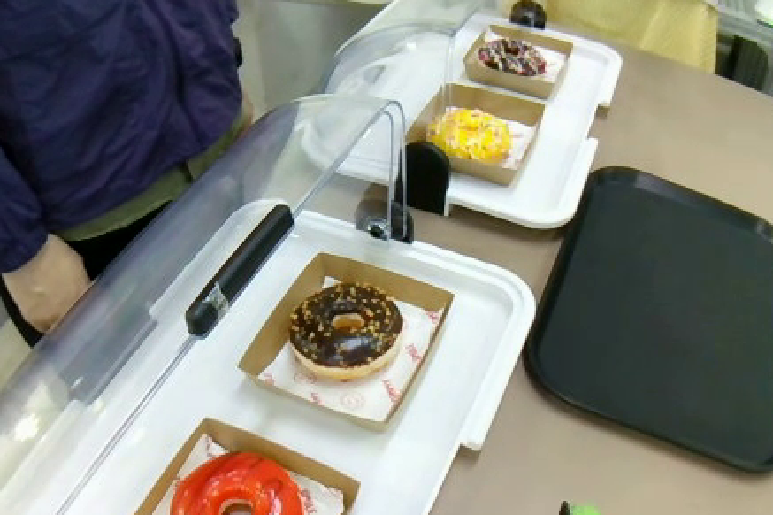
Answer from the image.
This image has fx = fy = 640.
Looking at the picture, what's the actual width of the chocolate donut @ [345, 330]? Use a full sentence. The real width of the chocolate donut @ [345, 330] is roughly 8.8 cm.
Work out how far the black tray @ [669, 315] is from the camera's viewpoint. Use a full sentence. Along the camera's viewing axis, the black tray @ [669, 315] is 55.1 cm out.
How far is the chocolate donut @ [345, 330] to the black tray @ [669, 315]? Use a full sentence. The black tray @ [669, 315] lies at a distance from the chocolate donut @ [345, 330] of about 31.1 cm.
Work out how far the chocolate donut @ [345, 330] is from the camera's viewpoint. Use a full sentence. The depth of the chocolate donut @ [345, 330] is 51.5 cm.
